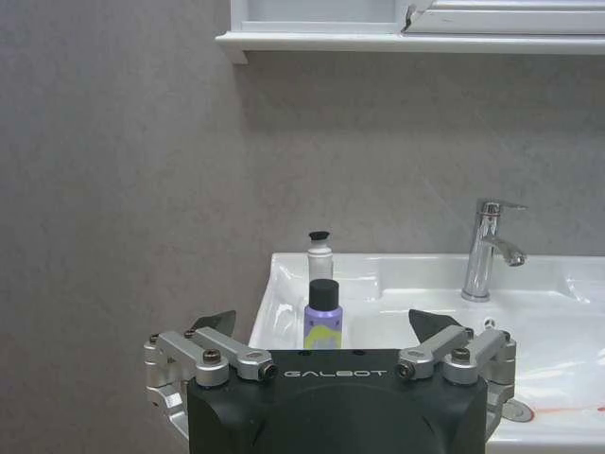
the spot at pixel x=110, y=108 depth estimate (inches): 27.9
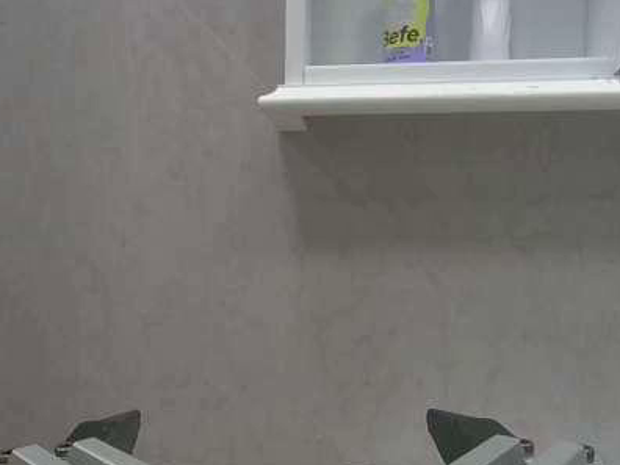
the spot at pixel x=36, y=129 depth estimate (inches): 26.9
